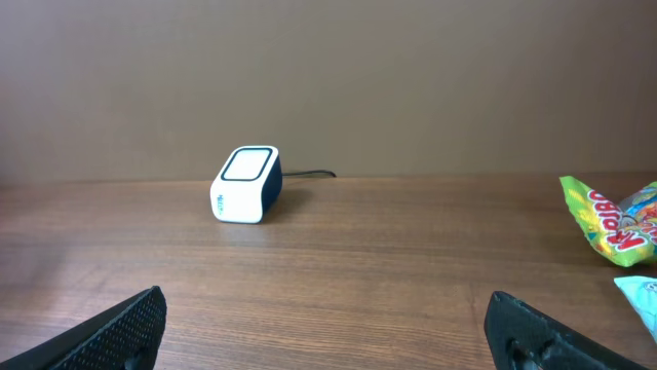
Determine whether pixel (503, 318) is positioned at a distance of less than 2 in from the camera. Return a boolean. false
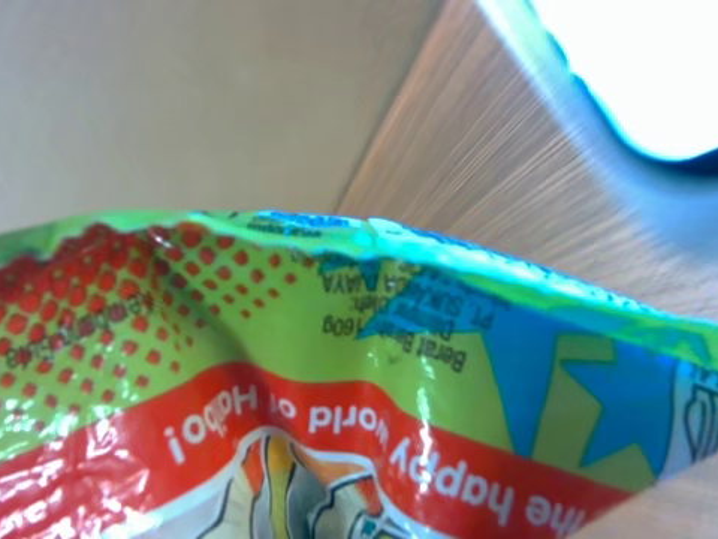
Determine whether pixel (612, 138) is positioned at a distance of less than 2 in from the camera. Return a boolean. false
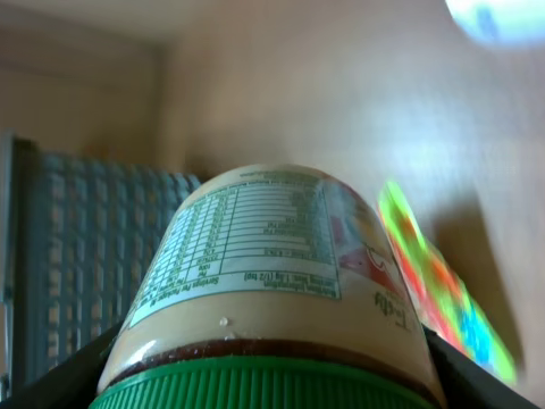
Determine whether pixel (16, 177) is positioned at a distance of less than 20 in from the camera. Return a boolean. true
